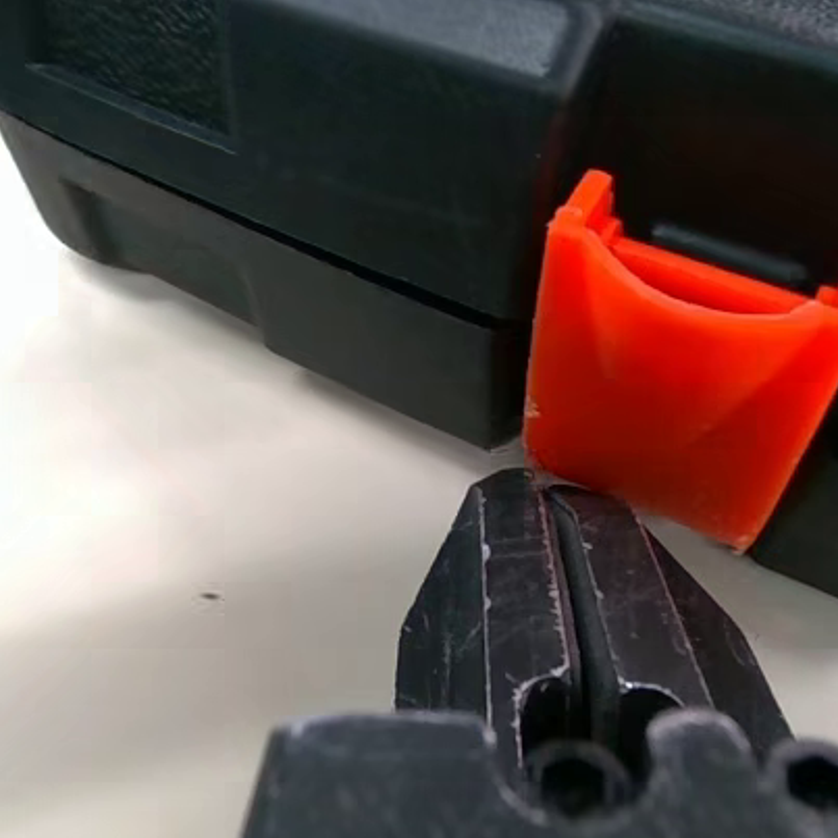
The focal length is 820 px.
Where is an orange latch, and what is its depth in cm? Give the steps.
Pixel: (699, 385)
Edges: (535, 320), (827, 408)
Apparent size = sqrt((827 - 535)^2 + (408 - 320)^2) = 305 px
Physical size: about 2.6 cm
Distance = focal length * physical size / apparent size = 820 * 2.6 / 305 = 7.0 cm
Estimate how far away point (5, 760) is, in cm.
8.5
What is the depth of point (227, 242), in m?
0.10
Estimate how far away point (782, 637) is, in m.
0.09
